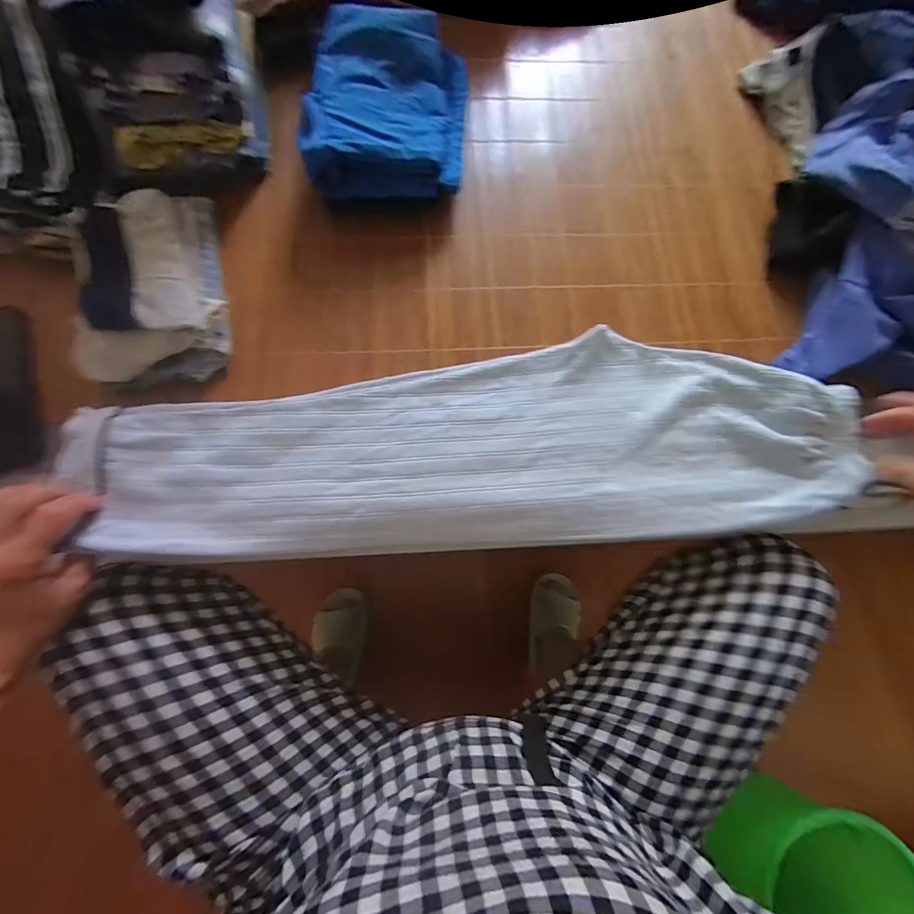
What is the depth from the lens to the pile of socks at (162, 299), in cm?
37.1
